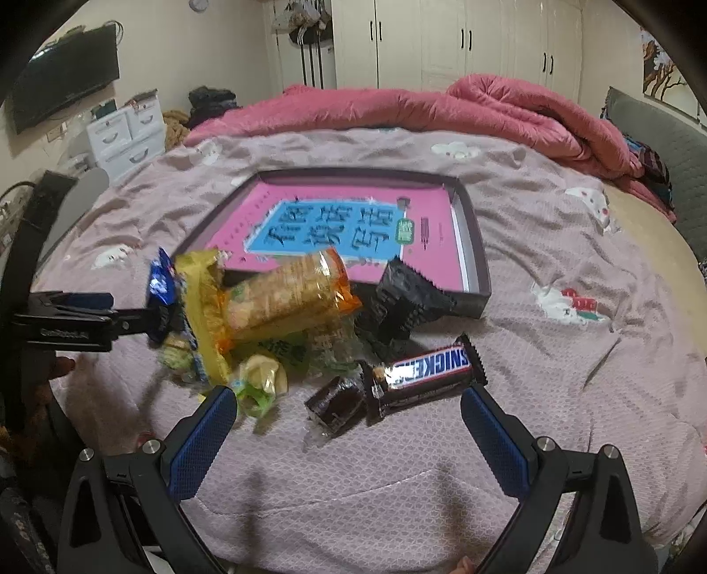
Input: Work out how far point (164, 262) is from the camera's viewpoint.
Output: 19.8 cm
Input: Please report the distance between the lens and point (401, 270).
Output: 17.5 cm
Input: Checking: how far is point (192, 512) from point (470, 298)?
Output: 24.5 cm
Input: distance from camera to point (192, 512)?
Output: 11.5 cm
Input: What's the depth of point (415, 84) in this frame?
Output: 177.7 cm
